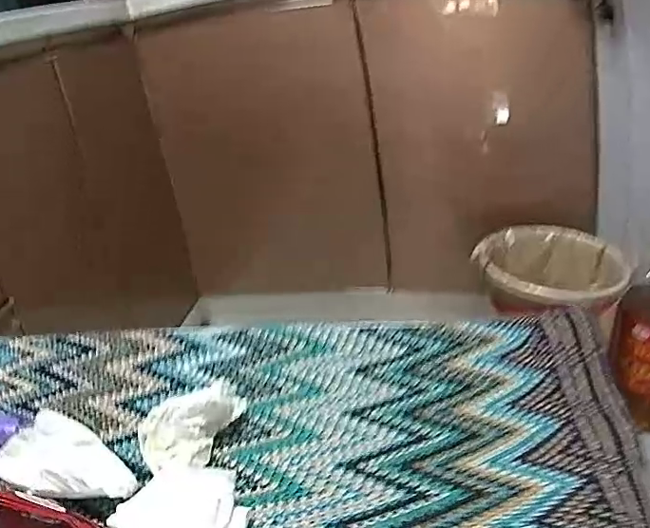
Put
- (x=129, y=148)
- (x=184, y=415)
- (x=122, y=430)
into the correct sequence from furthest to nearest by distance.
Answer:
1. (x=129, y=148)
2. (x=122, y=430)
3. (x=184, y=415)

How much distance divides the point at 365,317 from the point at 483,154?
17.20 inches

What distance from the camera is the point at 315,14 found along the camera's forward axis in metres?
1.060

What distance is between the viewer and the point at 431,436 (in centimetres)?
32.4

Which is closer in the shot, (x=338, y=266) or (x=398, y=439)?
(x=398, y=439)

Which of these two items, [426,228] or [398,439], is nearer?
[398,439]

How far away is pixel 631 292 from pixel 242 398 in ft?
2.725

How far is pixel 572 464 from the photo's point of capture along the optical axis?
0.951ft

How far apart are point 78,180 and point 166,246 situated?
1.083ft

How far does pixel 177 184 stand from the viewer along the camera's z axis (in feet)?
4.105

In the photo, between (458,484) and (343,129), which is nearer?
(458,484)

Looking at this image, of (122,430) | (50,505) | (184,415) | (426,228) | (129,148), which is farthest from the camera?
(426,228)

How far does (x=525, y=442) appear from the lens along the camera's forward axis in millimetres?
311

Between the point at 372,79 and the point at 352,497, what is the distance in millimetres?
952

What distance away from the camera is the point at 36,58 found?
803mm

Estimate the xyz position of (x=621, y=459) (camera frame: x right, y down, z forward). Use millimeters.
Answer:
(171, 95, 287)

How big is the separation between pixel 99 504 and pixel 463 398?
0.751 ft

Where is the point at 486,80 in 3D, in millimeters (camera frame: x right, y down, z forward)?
(318, -365, 1069)

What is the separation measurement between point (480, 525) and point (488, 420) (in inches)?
3.18

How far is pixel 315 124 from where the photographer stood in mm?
1159

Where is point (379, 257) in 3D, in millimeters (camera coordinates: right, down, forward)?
(118, -16, 1266)

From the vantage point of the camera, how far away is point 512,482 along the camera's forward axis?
0.285m

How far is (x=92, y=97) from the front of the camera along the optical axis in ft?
3.143
